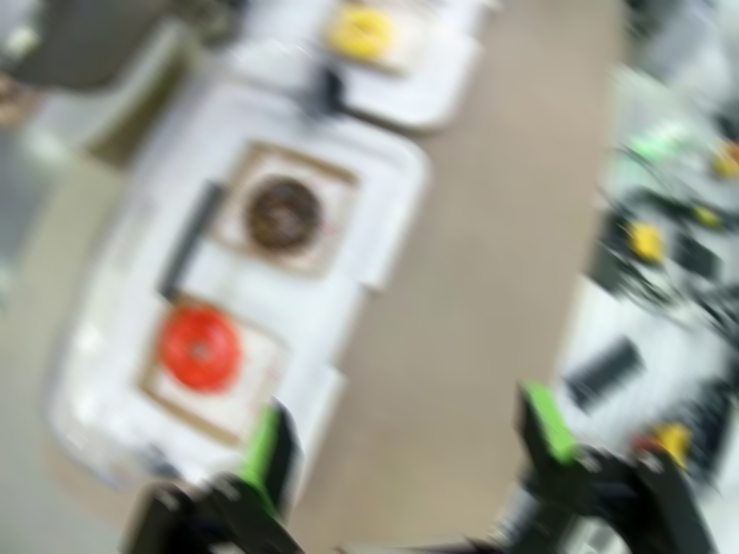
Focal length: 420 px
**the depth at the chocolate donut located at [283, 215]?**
about 0.459 metres

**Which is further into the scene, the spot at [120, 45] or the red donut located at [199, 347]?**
the red donut located at [199, 347]

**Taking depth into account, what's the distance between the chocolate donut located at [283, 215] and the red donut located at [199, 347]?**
about 0.174 metres

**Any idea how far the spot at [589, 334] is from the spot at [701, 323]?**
about 0.298 metres

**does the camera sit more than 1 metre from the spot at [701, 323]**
nope

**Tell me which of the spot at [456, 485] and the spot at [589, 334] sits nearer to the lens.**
the spot at [456, 485]

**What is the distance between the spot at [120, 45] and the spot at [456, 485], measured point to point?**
about 0.599 metres

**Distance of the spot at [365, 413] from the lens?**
about 0.455 metres

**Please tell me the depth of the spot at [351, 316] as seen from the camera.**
about 0.458 metres

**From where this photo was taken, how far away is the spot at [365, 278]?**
about 0.459 metres

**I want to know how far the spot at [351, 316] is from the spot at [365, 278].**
about 0.044 metres

